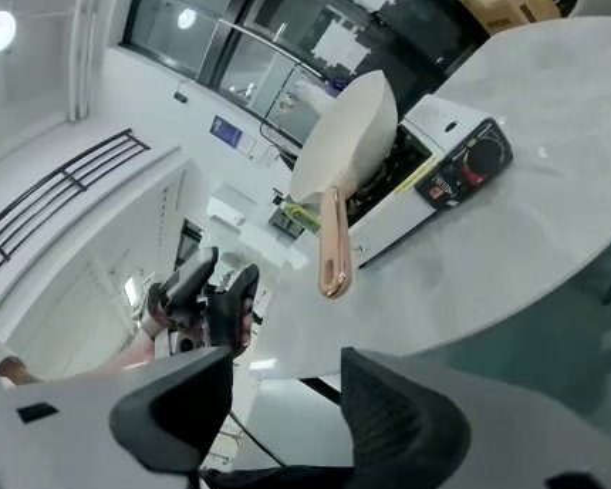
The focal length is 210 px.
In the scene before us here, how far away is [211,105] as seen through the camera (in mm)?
2346

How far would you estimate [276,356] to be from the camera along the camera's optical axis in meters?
0.507

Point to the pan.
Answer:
(344,138)

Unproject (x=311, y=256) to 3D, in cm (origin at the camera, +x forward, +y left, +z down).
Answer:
(70.9, -2.2, 4.0)

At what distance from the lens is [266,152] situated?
2.687 meters

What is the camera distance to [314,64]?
6.828 feet

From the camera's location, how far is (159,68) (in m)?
2.043

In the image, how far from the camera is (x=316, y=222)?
2.349ft

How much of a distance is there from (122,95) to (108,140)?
74.3 cm

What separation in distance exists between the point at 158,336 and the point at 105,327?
482.7 cm

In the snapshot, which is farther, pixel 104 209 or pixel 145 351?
pixel 104 209

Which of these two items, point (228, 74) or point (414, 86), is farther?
point (228, 74)

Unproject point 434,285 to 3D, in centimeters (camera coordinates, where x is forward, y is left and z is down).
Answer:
(25.9, -16.8, 5.2)

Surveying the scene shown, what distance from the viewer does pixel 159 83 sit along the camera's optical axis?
2146 mm

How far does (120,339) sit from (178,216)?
10.272ft

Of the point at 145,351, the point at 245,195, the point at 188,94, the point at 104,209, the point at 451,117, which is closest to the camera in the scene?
the point at 145,351

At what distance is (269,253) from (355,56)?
114.16 inches

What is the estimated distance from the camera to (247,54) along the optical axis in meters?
2.122
